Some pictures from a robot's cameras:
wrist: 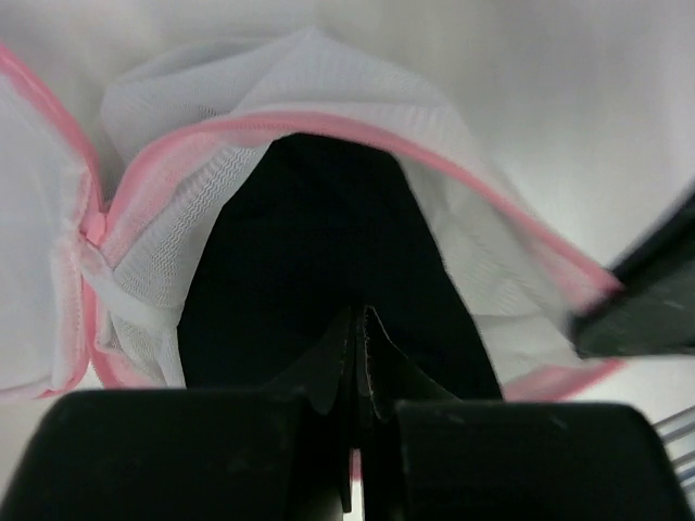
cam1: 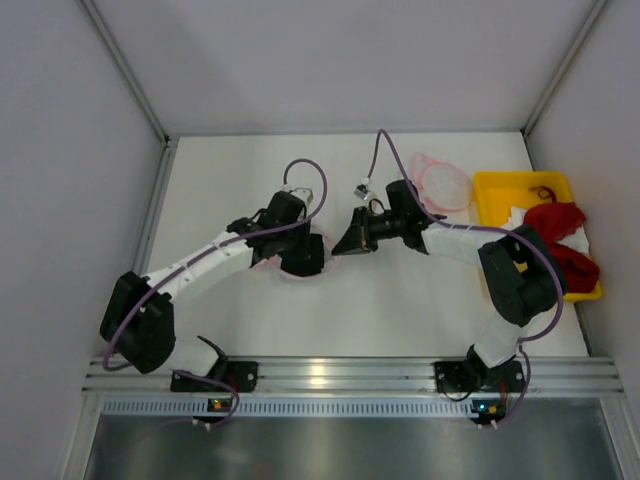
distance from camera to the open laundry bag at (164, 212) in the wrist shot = 16.3 cm
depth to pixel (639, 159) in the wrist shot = 26.1 cm
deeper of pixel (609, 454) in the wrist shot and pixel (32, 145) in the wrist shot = Pixel (32, 145) in the wrist shot
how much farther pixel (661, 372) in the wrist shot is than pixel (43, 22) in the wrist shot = 14.4 cm
